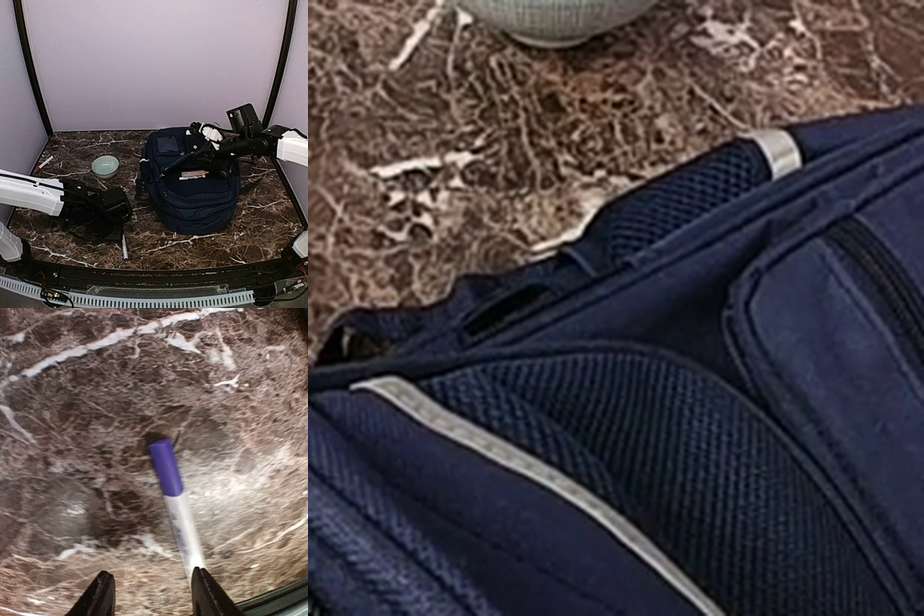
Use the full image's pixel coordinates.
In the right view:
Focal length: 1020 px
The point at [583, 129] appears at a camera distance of 15.7 in.
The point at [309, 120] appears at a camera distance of 15.4 in.
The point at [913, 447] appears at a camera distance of 9.1 in.
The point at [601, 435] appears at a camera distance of 8.5 in.
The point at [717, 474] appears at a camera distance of 8.5 in.
